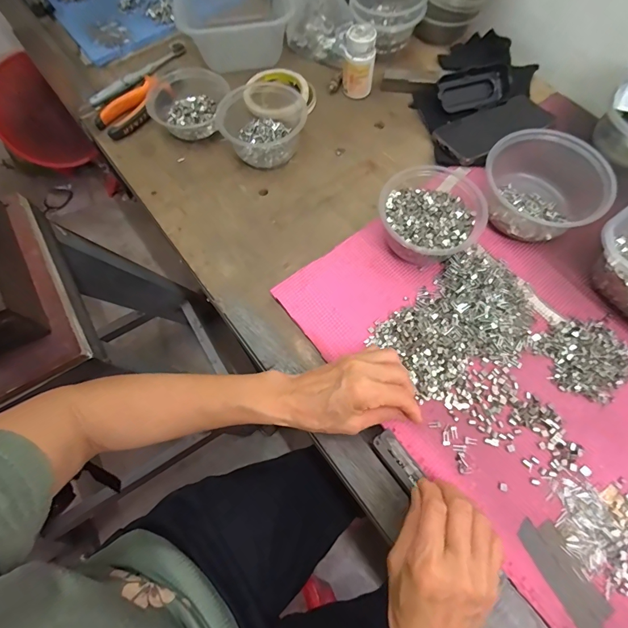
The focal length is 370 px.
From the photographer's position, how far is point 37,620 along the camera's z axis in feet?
0.713

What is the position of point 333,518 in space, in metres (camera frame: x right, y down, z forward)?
(0.030, 0.309, 0.564)

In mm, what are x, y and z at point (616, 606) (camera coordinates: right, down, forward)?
(257, 248, 316)

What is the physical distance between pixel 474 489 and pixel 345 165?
42.7cm

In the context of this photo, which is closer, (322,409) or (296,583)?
(322,409)

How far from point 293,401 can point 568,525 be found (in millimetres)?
275

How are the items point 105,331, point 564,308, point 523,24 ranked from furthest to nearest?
1. point 105,331
2. point 523,24
3. point 564,308

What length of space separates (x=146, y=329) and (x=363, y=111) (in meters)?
0.896

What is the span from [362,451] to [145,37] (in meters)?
0.727

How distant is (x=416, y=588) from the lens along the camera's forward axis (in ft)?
0.857

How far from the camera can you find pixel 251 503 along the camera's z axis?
51.3 centimetres

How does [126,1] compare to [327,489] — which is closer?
[327,489]

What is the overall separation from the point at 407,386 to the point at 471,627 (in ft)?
0.583

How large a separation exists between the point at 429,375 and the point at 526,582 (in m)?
0.193

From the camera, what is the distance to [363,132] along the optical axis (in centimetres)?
54.5

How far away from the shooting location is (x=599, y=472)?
1.168ft

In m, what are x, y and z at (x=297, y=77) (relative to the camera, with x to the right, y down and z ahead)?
(-0.025, -0.357, 0.563)

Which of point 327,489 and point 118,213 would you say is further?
point 118,213

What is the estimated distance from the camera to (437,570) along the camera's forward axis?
25.8cm

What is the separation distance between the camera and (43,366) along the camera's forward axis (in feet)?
1.482

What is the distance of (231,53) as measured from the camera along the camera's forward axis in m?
0.561

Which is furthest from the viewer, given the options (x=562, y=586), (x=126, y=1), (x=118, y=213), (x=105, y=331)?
(x=118, y=213)

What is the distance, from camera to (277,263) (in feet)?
1.535
